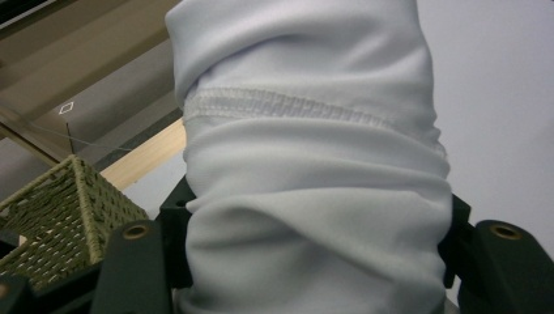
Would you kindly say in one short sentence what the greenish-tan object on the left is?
It is a woven basket.
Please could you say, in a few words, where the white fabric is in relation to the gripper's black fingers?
Between the gripper's fingers
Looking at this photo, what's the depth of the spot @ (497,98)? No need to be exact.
About 337 mm.
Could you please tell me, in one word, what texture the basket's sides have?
Woven
